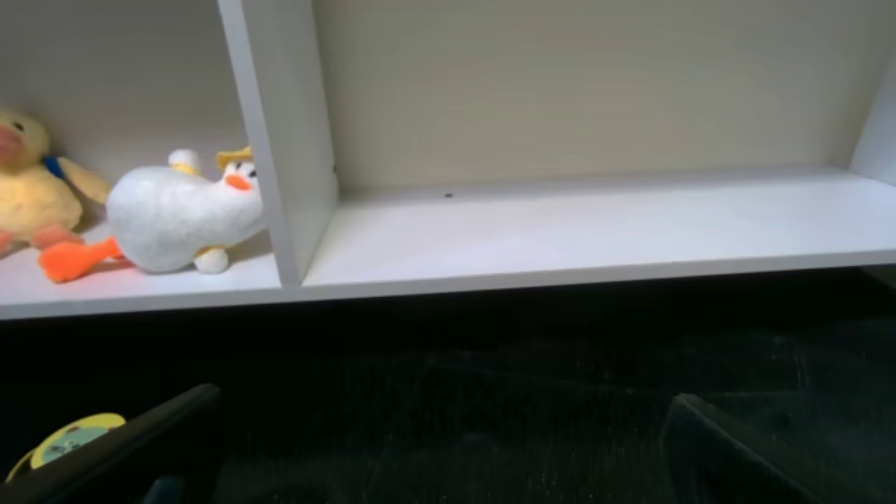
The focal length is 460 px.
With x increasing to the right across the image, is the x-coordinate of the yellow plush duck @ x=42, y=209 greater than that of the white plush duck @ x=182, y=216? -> No.
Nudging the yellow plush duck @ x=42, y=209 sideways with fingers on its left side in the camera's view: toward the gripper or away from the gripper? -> Toward the gripper.
